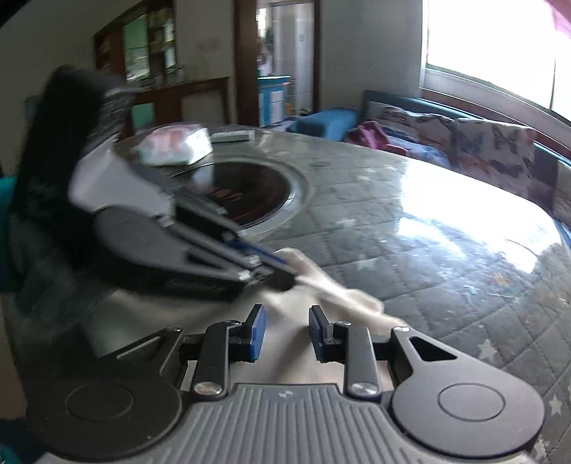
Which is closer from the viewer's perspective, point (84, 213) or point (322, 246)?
point (84, 213)

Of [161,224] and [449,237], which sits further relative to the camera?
[449,237]

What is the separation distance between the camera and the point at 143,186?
153mm

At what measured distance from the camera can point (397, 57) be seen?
141.3 cm

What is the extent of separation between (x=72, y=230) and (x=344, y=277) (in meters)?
0.212

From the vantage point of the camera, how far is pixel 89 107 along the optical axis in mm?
74

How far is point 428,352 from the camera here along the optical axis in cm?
7.1

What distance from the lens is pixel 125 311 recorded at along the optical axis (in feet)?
0.634

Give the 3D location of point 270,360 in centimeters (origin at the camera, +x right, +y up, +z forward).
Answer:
(-0.9, -6.6, 14.6)

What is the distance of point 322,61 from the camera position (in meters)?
1.696

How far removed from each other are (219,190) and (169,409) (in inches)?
14.40

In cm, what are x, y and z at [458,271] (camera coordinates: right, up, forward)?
(18.4, -2.5, 23.7)

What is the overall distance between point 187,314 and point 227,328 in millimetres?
118

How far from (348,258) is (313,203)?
0.114 metres

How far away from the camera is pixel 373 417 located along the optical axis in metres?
0.044

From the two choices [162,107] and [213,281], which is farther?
[162,107]

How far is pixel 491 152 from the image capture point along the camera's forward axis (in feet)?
4.016

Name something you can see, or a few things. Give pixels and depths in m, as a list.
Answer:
- white packet [175,145]: 0.438 m
- round black cooktop [246,196]: 0.366 m
